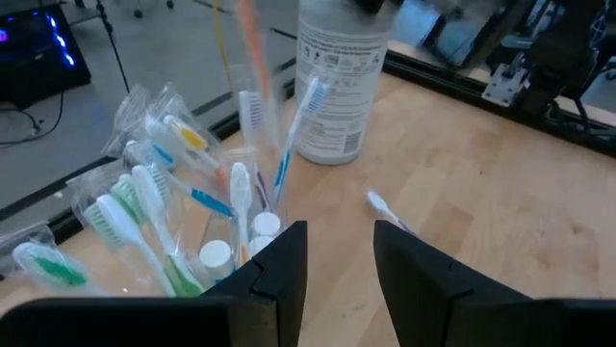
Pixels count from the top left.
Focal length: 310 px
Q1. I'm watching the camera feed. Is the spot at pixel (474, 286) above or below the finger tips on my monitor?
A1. Below.

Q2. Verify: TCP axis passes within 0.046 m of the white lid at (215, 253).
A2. No.

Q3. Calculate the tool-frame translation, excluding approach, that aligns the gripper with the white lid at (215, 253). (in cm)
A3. 7.9 cm left, then 7.3 cm down.

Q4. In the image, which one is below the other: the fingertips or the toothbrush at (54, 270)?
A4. The toothbrush at (54, 270).

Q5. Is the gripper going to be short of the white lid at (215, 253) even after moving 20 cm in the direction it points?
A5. No.

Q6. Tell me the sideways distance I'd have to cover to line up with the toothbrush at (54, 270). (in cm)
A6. 11.3 cm left.

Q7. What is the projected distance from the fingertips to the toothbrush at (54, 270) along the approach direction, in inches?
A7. About 0.3 in.

